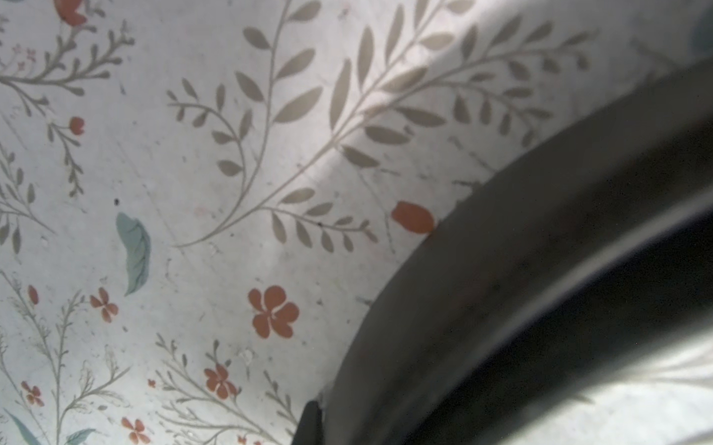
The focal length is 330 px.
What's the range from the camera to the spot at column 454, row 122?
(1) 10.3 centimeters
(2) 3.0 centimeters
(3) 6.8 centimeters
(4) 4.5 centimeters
3
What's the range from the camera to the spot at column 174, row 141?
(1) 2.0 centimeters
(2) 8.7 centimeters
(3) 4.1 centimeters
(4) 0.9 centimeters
2
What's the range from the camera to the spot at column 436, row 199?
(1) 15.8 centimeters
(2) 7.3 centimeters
2
